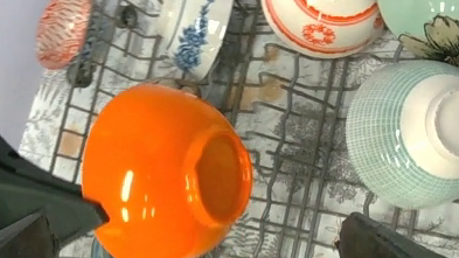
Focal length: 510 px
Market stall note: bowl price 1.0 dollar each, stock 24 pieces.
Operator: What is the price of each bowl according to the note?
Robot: 1.0 dollar
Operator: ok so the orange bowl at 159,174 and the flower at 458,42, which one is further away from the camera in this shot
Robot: The flower.
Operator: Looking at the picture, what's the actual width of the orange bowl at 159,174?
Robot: 3.8 inches.
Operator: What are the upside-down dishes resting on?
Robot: A wire rack
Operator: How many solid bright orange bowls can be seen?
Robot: One
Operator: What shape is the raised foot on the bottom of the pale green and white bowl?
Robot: A round ring
